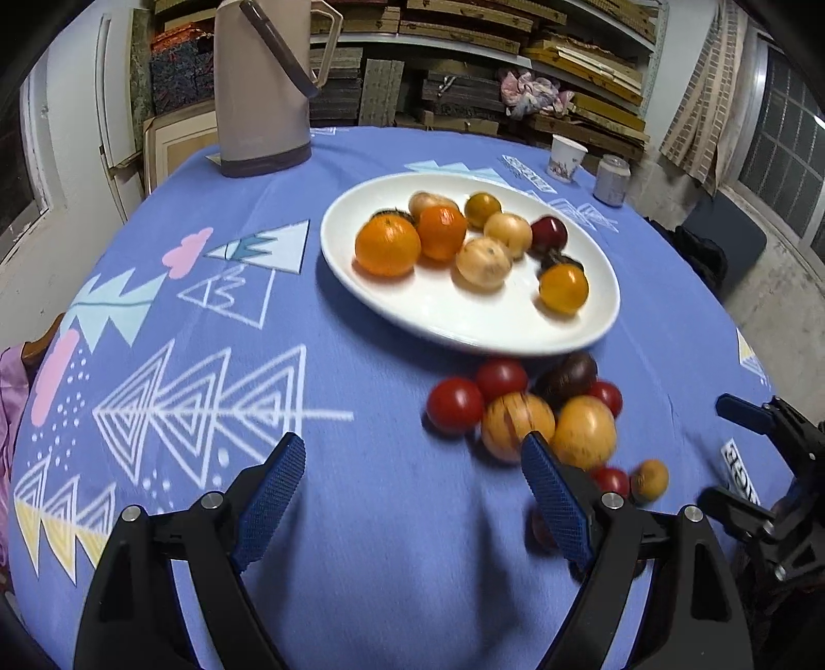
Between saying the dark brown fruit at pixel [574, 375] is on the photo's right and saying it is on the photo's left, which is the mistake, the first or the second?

the second

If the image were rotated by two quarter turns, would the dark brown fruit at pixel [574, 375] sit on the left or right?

left

